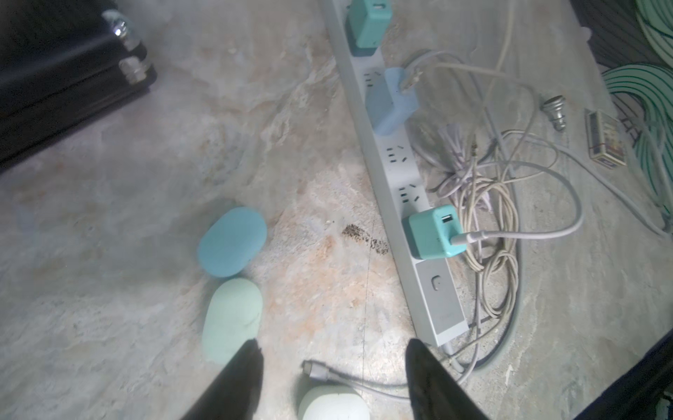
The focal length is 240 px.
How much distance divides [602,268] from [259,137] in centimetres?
54.0

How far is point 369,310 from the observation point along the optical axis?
0.243m

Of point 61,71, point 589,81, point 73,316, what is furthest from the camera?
point 589,81

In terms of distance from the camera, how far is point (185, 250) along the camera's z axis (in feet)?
0.682

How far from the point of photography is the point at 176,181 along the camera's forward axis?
216 mm

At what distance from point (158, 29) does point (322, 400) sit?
36.2 cm

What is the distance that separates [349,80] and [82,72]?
228 mm

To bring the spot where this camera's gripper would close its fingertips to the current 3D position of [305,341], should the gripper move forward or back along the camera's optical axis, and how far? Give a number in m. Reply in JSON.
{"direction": "forward", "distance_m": 0.125}

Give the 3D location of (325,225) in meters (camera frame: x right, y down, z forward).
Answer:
(-0.007, 0.011, 0.246)

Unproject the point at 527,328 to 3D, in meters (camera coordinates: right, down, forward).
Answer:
(0.252, 0.137, 0.303)

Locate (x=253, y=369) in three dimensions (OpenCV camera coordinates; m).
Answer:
(-0.027, 0.051, 0.083)

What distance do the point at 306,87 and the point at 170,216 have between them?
0.191 m

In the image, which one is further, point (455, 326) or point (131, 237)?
point (455, 326)

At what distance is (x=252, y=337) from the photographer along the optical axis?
18.6cm

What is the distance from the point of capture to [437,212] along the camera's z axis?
0.201 metres

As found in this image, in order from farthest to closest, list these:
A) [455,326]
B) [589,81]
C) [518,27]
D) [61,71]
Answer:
1. [589,81]
2. [518,27]
3. [455,326]
4. [61,71]

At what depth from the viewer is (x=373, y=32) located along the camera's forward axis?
0.236m

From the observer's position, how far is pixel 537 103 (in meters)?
0.402

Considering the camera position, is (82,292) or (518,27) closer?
(82,292)

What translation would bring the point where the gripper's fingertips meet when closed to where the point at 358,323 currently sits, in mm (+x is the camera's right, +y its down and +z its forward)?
(27, 52, 143)

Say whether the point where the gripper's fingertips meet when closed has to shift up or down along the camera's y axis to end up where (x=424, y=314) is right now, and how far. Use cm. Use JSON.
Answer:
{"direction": "down", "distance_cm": 4.3}

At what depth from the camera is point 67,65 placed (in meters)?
0.158

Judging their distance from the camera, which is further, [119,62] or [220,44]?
[220,44]

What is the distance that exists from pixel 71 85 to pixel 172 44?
110 mm

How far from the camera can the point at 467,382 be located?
10.32 inches

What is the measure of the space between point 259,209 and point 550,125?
1.625 ft

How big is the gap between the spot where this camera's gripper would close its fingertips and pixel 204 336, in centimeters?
13.6
